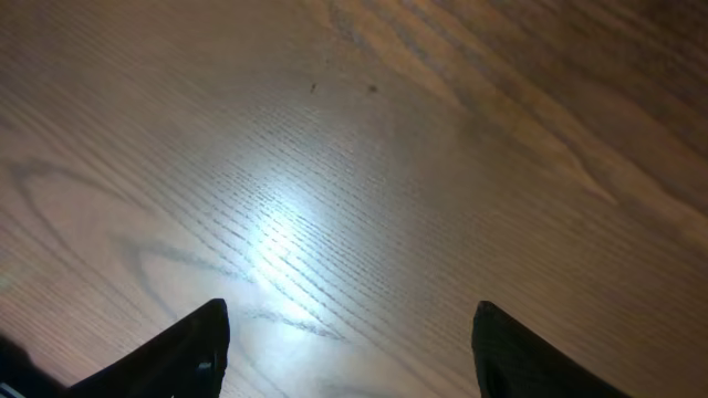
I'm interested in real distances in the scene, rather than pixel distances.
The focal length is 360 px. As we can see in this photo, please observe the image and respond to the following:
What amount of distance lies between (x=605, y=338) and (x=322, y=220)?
0.202 m

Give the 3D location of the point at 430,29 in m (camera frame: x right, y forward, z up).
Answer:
(0.047, 0.212, 0.100)

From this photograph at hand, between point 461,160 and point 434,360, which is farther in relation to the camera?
point 434,360

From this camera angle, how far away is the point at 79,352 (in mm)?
313

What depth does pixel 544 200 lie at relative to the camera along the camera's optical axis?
0.221 metres

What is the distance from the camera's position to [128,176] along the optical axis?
0.876 feet

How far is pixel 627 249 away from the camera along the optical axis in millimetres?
219

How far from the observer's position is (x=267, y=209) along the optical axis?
254 mm

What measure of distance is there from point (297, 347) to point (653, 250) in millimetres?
246

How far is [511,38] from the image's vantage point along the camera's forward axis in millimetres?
205

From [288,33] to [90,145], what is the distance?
0.570 feet

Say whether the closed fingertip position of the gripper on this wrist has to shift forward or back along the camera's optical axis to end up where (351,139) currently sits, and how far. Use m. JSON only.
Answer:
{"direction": "forward", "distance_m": 0.139}

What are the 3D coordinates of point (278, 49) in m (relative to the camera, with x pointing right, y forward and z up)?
(-0.046, 0.229, 0.095)

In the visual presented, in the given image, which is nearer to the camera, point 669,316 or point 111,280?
point 669,316

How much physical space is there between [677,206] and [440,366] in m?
0.179

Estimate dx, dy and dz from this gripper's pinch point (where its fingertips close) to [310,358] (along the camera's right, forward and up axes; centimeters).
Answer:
(-3.1, 17.9, -8.9)

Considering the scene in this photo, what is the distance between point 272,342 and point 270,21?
22.9cm

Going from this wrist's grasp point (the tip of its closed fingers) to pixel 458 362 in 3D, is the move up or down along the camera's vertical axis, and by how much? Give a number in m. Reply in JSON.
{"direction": "down", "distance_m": 0.082}

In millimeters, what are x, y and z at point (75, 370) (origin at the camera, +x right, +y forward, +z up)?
(-247, 319, -156)

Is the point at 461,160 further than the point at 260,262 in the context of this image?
No

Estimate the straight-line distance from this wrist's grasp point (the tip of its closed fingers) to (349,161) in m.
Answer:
0.153

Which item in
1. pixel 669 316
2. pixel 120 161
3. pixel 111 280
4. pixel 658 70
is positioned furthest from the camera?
pixel 111 280

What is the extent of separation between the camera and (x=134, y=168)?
0.869 ft

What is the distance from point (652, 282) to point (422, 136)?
16.9cm

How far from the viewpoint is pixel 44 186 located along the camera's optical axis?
11.11 inches

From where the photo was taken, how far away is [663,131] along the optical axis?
7.96 inches

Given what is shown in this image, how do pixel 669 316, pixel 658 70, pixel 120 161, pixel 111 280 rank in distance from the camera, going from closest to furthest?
pixel 658 70
pixel 669 316
pixel 120 161
pixel 111 280
